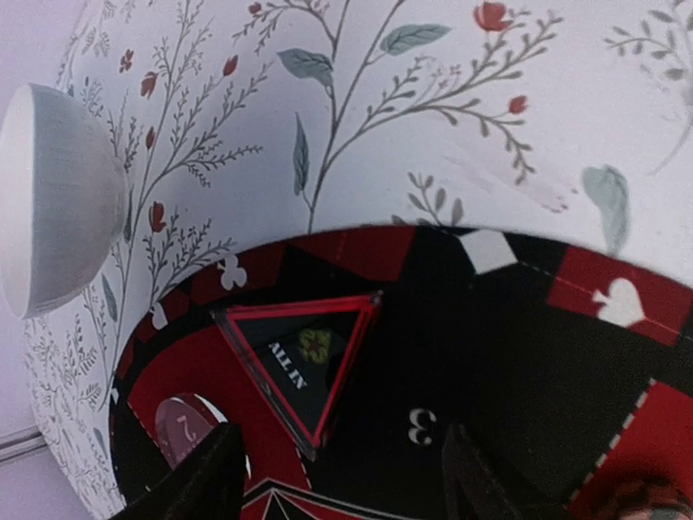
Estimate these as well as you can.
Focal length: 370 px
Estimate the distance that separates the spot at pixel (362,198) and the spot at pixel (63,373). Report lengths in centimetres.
Around 32.6 cm

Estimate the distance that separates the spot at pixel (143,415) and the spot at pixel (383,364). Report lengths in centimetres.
Around 16.5 cm

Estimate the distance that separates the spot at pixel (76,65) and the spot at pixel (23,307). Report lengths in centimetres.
Around 21.4 cm

